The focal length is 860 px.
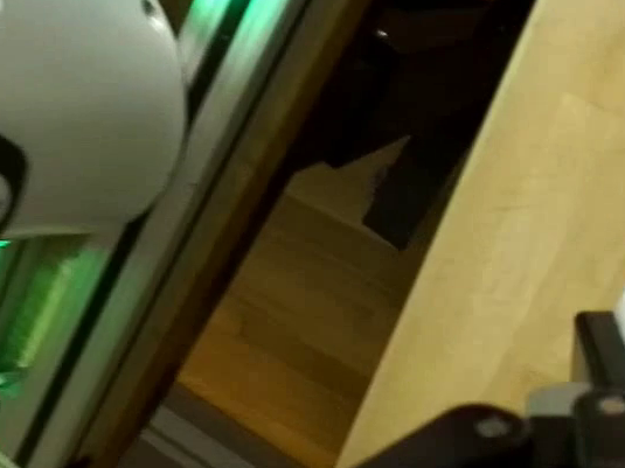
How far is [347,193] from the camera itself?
56.30 inches

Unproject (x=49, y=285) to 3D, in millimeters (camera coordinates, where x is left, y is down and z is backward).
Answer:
(133, 27, -471)

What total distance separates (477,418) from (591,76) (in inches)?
8.22

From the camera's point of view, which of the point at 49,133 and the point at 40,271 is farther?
the point at 40,271

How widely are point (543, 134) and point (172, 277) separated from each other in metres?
0.211

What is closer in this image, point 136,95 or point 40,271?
point 136,95

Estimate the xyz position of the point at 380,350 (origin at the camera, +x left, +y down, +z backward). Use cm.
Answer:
(-11.9, 20.5, -149.3)

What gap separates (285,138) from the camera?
423 millimetres

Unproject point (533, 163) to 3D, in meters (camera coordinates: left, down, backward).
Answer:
(-0.082, -0.026, -0.311)

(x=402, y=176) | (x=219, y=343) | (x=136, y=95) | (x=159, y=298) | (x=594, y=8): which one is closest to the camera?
(x=594, y=8)

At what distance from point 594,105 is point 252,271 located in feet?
4.207

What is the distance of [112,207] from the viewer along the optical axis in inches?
15.36

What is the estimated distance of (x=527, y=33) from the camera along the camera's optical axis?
301 millimetres

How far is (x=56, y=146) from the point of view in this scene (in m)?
0.340

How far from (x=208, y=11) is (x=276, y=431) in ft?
4.431

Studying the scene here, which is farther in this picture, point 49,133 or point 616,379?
point 49,133

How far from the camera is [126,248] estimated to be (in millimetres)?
434

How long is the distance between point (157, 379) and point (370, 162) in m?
0.919

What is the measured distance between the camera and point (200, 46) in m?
0.377

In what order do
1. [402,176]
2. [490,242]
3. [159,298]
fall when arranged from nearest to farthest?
[490,242] < [159,298] < [402,176]

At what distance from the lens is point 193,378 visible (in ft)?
5.521

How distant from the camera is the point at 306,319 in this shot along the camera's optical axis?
1.541 metres

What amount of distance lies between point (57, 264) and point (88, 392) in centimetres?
6.9
